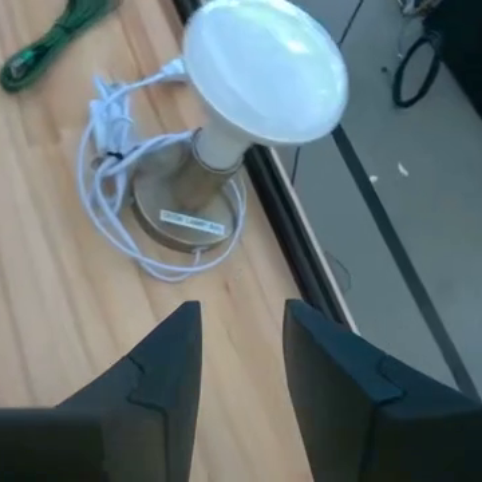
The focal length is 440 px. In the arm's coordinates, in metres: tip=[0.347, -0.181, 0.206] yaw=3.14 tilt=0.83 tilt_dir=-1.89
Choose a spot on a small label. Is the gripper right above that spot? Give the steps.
Small label: at (189, 222)
Going straight down, the gripper lands at: (118, 391)
Offset right in the image ≈ 0.044 m
Offset up in the image ≈ 0.128 m
Image right, in the arm's axes = (cos(yaw), sin(yaw)) = (cos(3.14), sin(3.14)) = (-1.000, 0.002)
Image up, in the arm's axes = (-sin(yaw), cos(yaw)) = (-0.002, -1.000)
Move = offset right * image right + offset up * image up = 0.044 * (-1.000, 0.002) + 0.128 * (-0.002, -1.000) = (-0.044, -0.128) m
New position = tip + move = (0.347, -0.181) + (-0.044, -0.128) = (0.303, -0.309) m
Length of the move = sqrt((-0.044)^2 + (-0.128)^2) = 0.135 m
Lined up (within 0.02 m)? 0.135 >= 0.02, so no
